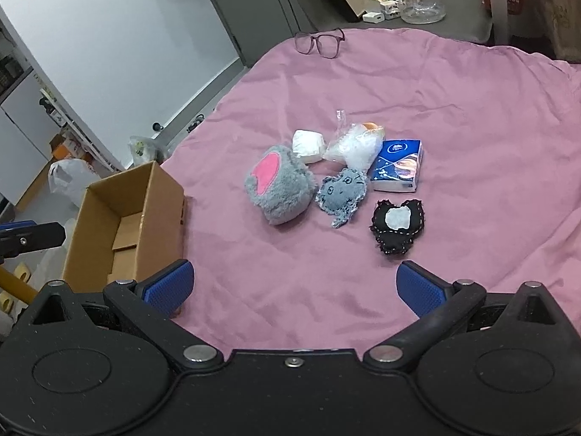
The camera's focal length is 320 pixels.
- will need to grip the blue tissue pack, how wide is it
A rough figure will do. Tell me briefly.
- The breadth of the blue tissue pack is about 2 in.
